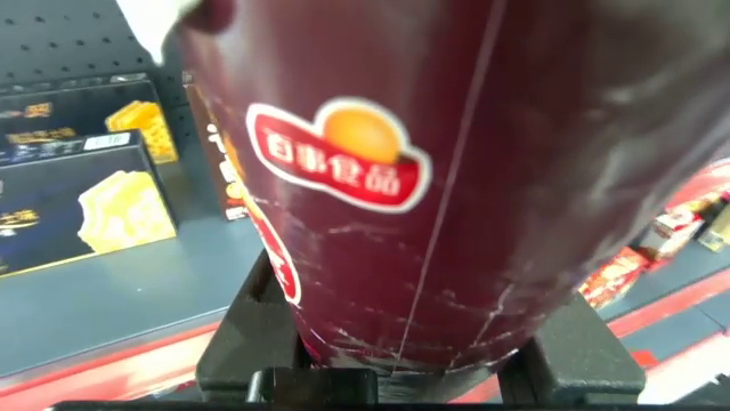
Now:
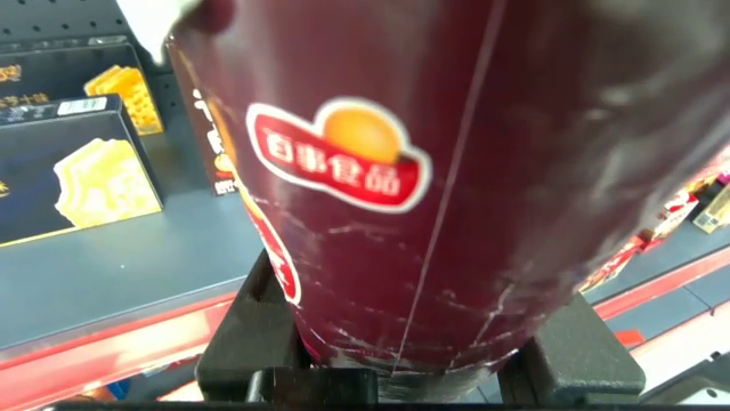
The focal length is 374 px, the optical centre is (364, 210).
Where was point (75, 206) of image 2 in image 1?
[96, 233]
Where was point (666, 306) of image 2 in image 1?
[677, 326]
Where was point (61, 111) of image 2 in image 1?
[87, 146]
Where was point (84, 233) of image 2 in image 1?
[104, 258]
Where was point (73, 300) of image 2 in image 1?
[93, 323]
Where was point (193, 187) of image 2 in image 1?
[206, 214]
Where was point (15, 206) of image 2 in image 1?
[42, 233]
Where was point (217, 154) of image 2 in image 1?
[228, 183]
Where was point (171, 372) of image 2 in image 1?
[180, 394]
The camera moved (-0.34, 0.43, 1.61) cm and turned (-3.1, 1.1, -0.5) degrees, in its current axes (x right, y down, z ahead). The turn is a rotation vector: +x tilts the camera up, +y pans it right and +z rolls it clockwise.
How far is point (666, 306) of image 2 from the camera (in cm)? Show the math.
Same point in image 1: (677, 326)
Lens distortion: small
Without the rotation = (677, 326) rotated by (3.1, -1.1, 0.5) degrees = (660, 305)
Disparity in x = 660 - 666 = -6 px, too small to triangulate
Depth by eye ≈ 94.3 cm
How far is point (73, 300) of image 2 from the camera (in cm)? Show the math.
Same point in image 1: (93, 323)
Lens distortion: small
Without the rotation = (93, 323) rotated by (3.1, -1.1, 0.5) degrees = (85, 300)
Disparity in x = 85 - 73 = 12 px
Pixels from centre = 85 - 364 = -279 px
Depth = (focal length × move right - pixels from centre × move ahead) / disparity = (374 × (-0.34) - (-279) × 1.61) / 12 = (-127.16 - (-449.19)) / 12 = 322.03 / 12 = 26.8 cm
